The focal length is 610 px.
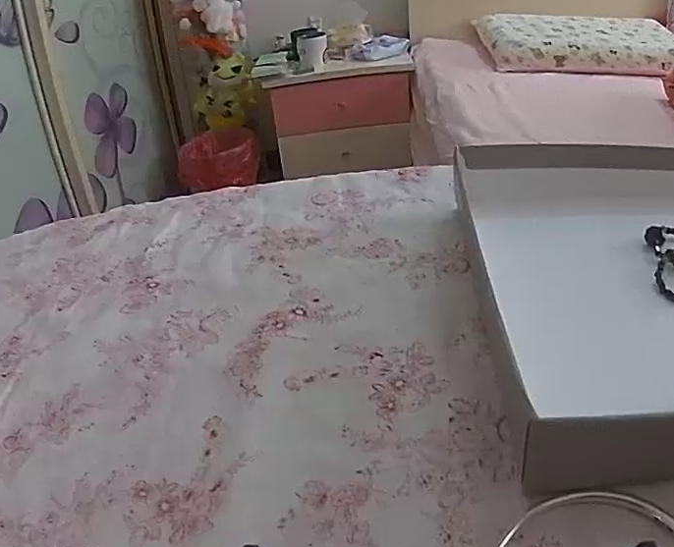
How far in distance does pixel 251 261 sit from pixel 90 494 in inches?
6.02

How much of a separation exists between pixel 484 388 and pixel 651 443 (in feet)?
0.24

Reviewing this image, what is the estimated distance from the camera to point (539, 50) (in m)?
1.61

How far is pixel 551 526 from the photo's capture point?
0.16 metres

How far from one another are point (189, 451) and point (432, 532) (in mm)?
95

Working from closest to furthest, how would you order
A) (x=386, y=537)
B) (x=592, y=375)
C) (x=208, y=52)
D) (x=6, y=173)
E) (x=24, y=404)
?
1. (x=386, y=537)
2. (x=592, y=375)
3. (x=24, y=404)
4. (x=6, y=173)
5. (x=208, y=52)

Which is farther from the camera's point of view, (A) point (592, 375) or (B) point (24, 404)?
(B) point (24, 404)

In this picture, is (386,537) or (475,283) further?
(475,283)

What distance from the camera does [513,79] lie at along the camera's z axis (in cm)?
157.8

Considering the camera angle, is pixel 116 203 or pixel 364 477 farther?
pixel 116 203

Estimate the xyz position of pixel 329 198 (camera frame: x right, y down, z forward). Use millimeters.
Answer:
(-5, -46, 368)

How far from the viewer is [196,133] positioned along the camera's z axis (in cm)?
215.3

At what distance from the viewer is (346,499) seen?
7.16 inches

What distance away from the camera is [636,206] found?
12.21 inches

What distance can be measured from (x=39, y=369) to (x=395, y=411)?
178mm

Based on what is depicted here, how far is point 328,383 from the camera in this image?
0.751 feet

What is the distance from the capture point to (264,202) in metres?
0.38

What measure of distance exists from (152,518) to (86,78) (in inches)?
63.51

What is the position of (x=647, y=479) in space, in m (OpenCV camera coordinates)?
(0.097, 0.063, 0.164)

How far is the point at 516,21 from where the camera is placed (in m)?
1.80

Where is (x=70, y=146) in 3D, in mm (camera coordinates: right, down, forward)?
(-674, -343, 1401)

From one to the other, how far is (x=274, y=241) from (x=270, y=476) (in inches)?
6.44

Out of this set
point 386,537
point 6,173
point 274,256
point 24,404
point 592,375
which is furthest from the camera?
point 6,173
